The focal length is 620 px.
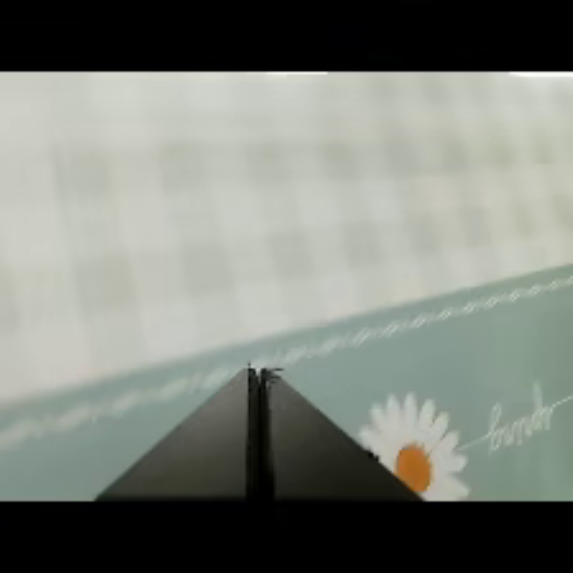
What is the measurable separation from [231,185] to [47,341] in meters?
0.19

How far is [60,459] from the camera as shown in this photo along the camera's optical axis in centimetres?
38.3

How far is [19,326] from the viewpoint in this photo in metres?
0.39

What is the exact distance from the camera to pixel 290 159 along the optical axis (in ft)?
1.73

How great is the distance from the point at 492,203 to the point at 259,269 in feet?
0.98

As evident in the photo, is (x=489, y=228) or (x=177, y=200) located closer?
(x=177, y=200)

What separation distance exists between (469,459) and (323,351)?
0.555 feet

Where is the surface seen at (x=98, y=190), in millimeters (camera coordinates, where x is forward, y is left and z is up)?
(434, 119, 75)

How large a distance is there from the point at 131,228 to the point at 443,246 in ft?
1.01

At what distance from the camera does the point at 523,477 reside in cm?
56.1

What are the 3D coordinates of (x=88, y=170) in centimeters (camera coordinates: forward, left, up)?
(43.4, 12.6, 8.9)

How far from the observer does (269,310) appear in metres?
0.48

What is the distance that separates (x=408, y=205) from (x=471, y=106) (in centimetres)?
17.5

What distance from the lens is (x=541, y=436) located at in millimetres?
586

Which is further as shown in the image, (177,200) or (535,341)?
(535,341)

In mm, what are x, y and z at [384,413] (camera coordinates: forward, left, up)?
(509, -98, -97)

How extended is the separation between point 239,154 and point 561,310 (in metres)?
0.39

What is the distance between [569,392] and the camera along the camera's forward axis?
24.43 inches

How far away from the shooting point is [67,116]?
0.43 meters

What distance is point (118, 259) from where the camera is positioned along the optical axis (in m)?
0.43

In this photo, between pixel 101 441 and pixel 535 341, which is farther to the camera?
pixel 535 341
